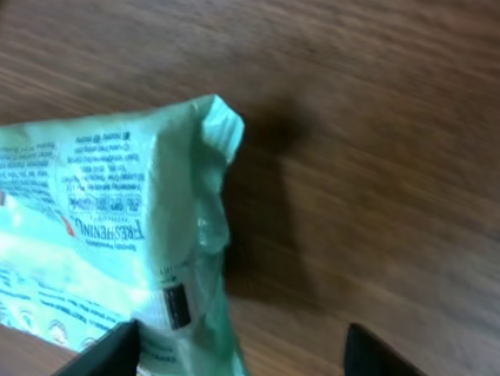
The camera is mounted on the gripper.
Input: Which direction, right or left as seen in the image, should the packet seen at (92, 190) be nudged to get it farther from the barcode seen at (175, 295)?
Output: left
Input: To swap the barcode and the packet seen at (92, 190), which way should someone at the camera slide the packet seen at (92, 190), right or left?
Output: right
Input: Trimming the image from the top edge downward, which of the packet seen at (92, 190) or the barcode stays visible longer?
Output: the barcode
